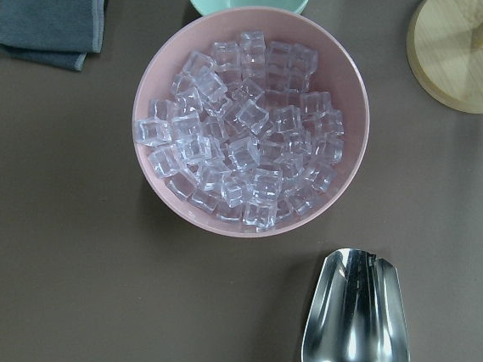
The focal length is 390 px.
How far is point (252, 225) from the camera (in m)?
0.34
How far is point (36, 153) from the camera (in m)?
0.44
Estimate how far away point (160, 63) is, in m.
0.34
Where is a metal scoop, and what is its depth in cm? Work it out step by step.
Position in the image: (354, 350)
Edges: (306, 323), (405, 323)
Span in pixels = 405 - 306 = 99 px
True span ≈ 9.2 cm
Depth = focal length * true span / span in pixels = 390 * 9.2 / 99 = 36.2 cm
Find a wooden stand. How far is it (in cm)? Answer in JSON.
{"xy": [465, 47], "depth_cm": 40.9}
